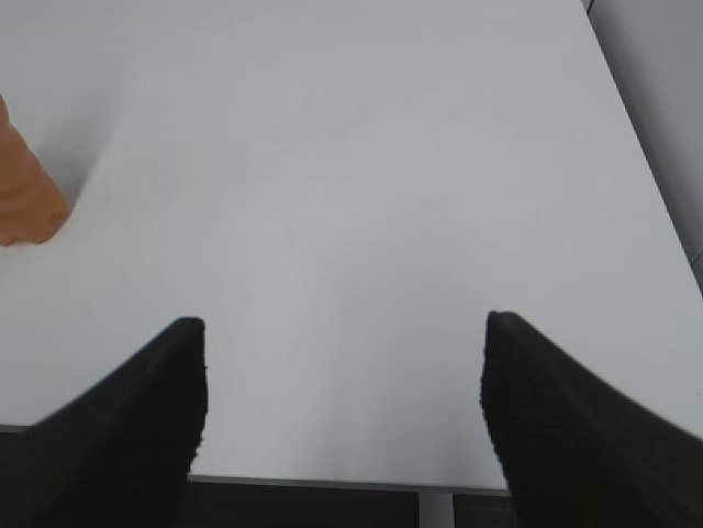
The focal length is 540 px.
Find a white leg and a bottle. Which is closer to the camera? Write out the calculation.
White leg: at (435, 505), depth ≈ 33.5 cm
Bottle: at (33, 204), depth ≈ 40.3 cm
Depths: 33.5 < 40.3
Answer: white leg
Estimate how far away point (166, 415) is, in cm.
9.6
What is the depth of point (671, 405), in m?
0.35
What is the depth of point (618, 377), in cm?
36.2
